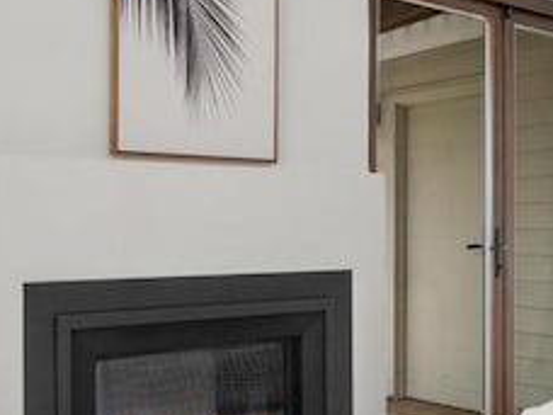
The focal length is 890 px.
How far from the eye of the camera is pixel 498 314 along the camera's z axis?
13.6ft

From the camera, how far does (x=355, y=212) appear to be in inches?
128

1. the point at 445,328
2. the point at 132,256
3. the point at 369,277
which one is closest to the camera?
the point at 132,256

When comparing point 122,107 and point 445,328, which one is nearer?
point 122,107

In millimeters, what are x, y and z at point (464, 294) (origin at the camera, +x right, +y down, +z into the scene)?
(877, 411, 4161)

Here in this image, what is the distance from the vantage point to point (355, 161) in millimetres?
3404

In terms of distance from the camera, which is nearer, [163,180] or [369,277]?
[163,180]

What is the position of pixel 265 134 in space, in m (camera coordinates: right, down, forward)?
(-0.04, -0.25, 3.10)

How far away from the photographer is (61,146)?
2.66 m

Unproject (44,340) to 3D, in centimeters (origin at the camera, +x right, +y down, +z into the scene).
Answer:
(-66, 38, 250)

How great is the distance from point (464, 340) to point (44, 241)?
91.3 inches

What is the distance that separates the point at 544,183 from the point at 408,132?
93 cm

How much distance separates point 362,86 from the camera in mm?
3429

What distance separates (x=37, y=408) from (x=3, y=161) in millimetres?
700

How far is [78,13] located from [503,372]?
258cm

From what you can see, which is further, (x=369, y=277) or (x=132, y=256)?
(x=369, y=277)

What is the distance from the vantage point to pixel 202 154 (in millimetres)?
2937

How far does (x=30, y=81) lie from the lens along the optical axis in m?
2.60

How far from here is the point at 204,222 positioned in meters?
2.83

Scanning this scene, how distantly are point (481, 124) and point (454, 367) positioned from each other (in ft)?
3.74

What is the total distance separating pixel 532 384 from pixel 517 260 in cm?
61

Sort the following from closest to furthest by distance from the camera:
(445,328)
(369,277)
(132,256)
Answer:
(132,256)
(369,277)
(445,328)

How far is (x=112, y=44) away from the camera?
108 inches
